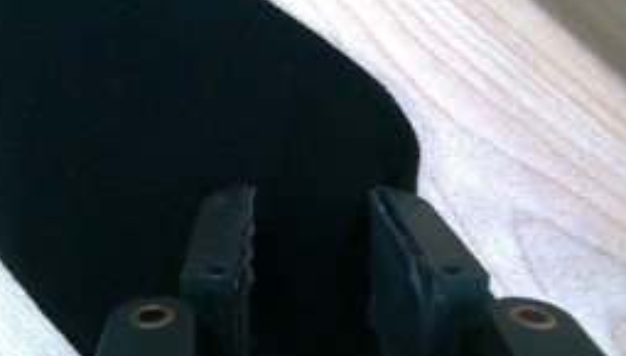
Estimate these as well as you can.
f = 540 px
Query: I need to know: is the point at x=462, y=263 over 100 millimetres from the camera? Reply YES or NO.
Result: NO
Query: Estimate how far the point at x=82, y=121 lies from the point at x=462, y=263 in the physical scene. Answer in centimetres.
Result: ~7.6 centimetres
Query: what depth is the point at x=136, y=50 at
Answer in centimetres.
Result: That's 10.5 centimetres.
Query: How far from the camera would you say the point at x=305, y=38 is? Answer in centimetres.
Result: Close to 11.2 centimetres.
